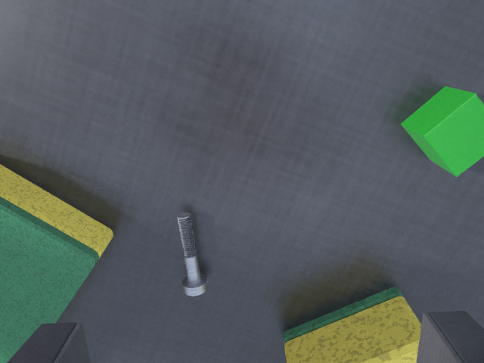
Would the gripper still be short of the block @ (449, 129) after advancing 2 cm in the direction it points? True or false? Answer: true
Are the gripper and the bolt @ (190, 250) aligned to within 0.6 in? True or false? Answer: false
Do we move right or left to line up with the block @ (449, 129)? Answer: From what I can see, right.
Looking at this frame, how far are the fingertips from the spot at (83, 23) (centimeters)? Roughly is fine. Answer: About 13 cm from the spot at (83, 23).
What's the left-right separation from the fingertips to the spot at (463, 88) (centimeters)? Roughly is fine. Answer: 8 cm to the right or so.
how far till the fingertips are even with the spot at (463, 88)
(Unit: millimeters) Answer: That'd be 82 mm.
